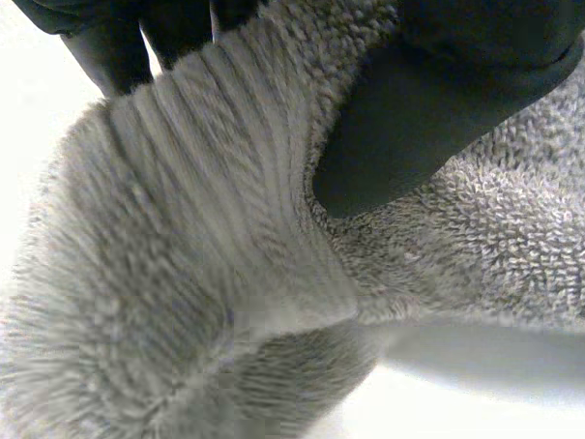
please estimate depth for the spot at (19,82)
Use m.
The depth is 0.573 metres.
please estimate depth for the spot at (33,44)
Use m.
The depth is 0.565 metres.
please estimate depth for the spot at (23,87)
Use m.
The depth is 0.578 metres.
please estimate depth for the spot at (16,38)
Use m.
The depth is 0.552 metres.
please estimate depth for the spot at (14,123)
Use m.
The depth is 0.589 metres.
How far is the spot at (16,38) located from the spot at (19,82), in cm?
About 6.2 centimetres apart.
